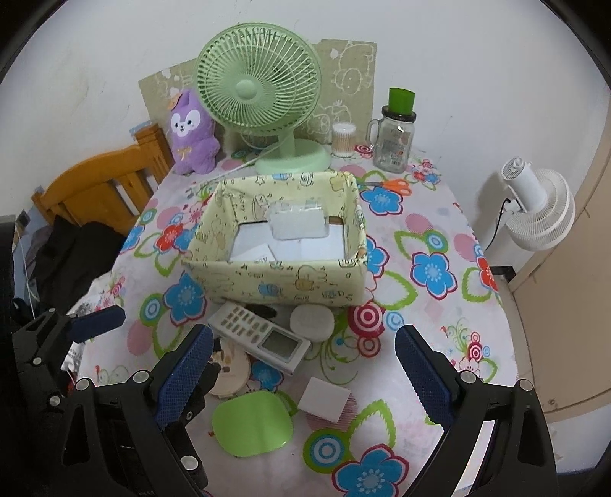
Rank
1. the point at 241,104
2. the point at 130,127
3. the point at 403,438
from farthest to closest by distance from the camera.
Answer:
the point at 130,127, the point at 241,104, the point at 403,438

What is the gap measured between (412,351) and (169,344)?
30.8 centimetres

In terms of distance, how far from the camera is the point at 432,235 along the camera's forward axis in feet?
1.172

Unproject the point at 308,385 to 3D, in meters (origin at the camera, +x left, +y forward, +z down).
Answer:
(-0.005, 0.220, 0.128)

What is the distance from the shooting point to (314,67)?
25.4 cm

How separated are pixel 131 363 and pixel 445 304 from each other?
1.522 ft

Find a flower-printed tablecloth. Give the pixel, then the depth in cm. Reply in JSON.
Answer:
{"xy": [431, 245], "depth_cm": 34.5}

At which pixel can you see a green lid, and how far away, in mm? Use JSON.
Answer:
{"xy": [401, 101], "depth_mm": 337}

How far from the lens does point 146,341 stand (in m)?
0.275

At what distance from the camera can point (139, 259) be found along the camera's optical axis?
370 mm

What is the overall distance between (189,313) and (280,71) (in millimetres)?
367

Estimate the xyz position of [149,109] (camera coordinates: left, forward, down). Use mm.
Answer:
(421, 438, -414)

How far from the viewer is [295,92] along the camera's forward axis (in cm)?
27.9

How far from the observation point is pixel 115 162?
1.669 ft

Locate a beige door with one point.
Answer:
(572, 306)

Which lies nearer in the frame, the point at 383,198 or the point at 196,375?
the point at 196,375

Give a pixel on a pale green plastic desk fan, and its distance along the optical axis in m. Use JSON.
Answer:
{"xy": [259, 92], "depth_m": 0.277}

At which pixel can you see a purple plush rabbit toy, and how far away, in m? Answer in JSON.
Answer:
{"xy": [193, 134], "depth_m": 0.439}

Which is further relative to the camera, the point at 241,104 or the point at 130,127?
the point at 130,127

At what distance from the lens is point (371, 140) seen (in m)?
0.545

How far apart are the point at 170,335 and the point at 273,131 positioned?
0.371 m

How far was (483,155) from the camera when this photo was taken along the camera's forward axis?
51.8cm

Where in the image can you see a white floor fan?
(542, 208)
